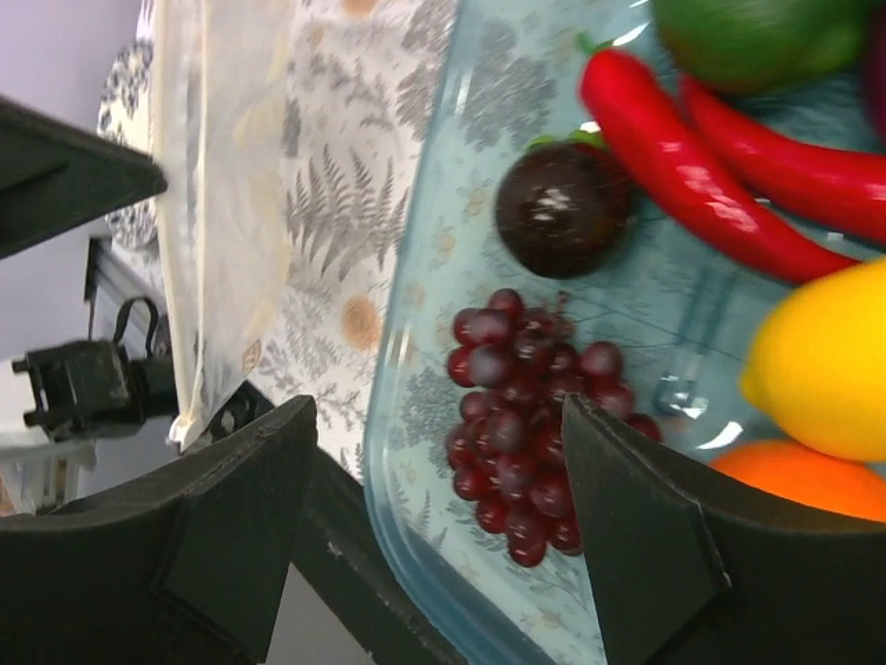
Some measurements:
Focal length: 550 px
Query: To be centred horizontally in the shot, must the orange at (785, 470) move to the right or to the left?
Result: left
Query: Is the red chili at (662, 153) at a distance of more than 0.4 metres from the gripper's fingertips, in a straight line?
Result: no
